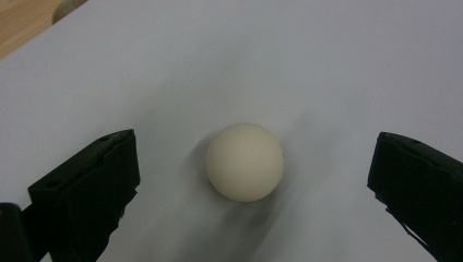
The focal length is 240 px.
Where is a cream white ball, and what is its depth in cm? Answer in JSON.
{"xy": [245, 159], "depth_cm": 10.6}
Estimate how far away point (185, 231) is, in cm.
12.8
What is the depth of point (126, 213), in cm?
12.9
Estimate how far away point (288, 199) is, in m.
0.138
